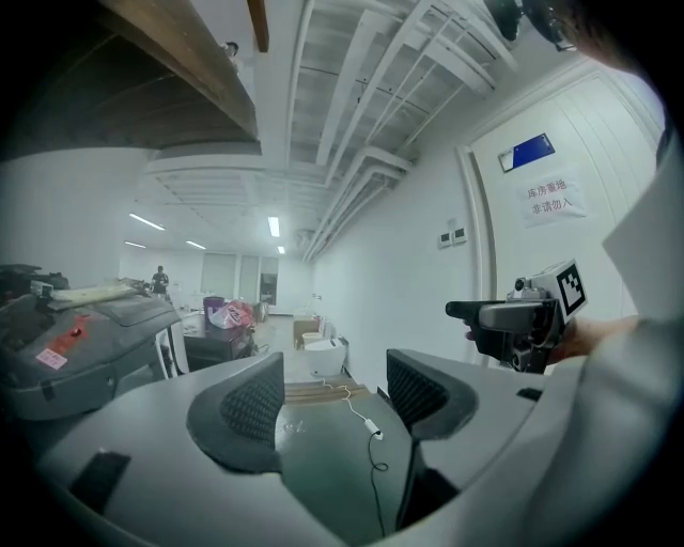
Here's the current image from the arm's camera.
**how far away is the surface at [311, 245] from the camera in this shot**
4.07 metres

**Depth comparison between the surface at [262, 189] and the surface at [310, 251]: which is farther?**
the surface at [310, 251]

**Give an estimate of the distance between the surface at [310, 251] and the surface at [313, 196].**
2.25 metres

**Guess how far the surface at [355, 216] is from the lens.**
2.43 metres

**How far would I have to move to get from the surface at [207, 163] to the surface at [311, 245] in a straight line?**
2.99 metres

